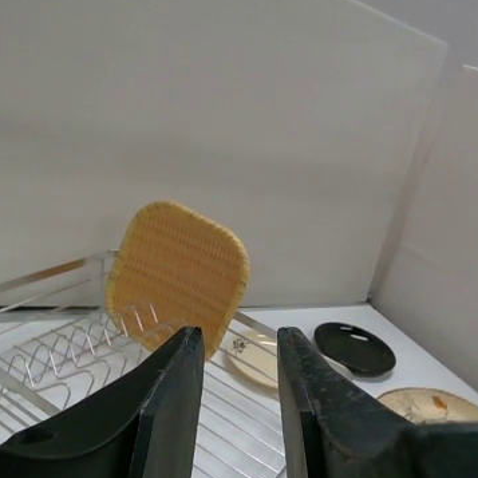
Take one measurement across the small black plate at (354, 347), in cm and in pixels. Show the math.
Real size ~ 14.4 cm
Opposite edges: (319, 326), (389, 370)
Apparent size = sqrt((389 - 319)**2 + (370 - 326)**2) = 83 px
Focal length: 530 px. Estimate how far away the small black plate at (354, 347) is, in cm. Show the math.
Depth = focal length * real size / apparent size = 530 * 14.4 / 83 = 92.0 cm
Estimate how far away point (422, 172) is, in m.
1.069
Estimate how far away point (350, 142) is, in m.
0.957
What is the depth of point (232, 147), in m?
0.835
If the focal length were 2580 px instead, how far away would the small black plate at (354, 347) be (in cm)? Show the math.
Depth = focal length * real size / apparent size = 2580 * 14.4 / 83 = 447.6 cm
